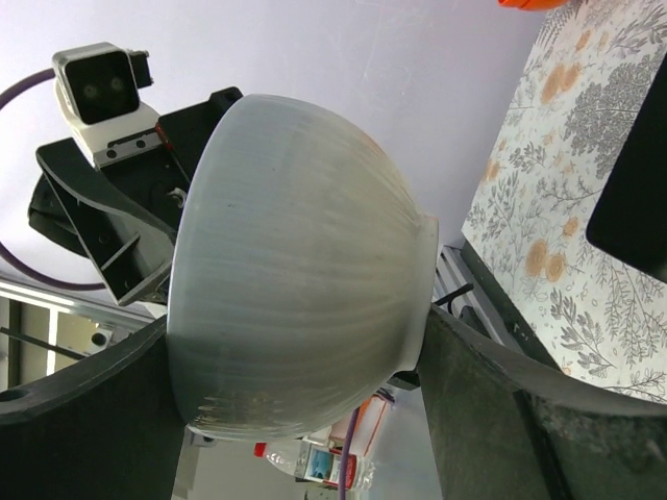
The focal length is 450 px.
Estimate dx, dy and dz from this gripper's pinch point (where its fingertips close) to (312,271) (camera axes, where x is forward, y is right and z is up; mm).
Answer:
(-42, 4, 15)

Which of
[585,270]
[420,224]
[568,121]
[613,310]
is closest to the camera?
[420,224]

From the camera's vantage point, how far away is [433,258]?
0.426ft

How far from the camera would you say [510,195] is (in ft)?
1.892

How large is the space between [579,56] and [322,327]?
51.5 cm

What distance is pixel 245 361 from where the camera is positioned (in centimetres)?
10.5

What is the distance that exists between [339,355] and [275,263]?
29 millimetres

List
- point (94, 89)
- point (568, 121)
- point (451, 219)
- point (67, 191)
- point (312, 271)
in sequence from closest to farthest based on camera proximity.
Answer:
point (312, 271) → point (67, 191) → point (94, 89) → point (568, 121) → point (451, 219)

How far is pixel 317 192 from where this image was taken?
11.1cm

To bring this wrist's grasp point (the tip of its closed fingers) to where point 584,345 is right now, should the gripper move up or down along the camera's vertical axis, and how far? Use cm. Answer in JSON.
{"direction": "down", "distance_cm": 5.4}

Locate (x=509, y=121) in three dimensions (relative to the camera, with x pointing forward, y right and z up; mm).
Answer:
(647, 245, 181)

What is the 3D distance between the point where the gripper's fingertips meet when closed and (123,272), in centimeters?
14.9

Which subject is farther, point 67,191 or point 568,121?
point 568,121

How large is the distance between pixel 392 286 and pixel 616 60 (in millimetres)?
426

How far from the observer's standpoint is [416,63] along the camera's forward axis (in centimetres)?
69.5

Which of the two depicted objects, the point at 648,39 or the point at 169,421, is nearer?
the point at 169,421

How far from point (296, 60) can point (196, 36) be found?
0.161m

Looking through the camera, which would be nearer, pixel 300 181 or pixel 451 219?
pixel 300 181

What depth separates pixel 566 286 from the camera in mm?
401

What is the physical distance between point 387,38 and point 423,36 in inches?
2.13

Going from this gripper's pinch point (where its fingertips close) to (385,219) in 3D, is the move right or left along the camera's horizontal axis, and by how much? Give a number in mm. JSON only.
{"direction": "right", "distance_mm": 23}

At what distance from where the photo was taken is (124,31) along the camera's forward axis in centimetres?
69.2

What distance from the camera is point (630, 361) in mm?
305

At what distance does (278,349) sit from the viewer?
0.106 meters

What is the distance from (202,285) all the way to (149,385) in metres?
0.025

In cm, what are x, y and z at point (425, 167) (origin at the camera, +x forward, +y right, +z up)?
(74.8, 15.0, 13.5)

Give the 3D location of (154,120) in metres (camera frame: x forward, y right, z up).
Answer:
(0.303, -0.123, 0.089)
